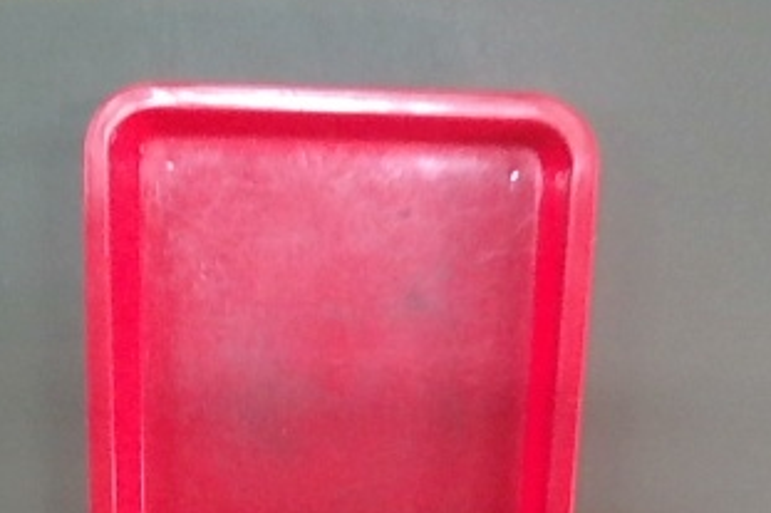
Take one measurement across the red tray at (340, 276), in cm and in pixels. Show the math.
True size ≈ 26.3 cm
Edge pixels: (90, 384), (578, 399)
Size in the image = √((578 - 90)² + (399 - 384)²) = 488 px
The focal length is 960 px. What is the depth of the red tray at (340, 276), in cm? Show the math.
Distance from the camera = focal length · true size / size in the image = 960 · 26.3 / 488 = 51.7 cm
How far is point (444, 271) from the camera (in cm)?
52.8
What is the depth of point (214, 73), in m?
0.511
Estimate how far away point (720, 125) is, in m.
0.510
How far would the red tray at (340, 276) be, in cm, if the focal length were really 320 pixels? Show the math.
Distance from the camera = focal length · true size / size in the image = 320 · 26.3 / 488 = 17.2 cm
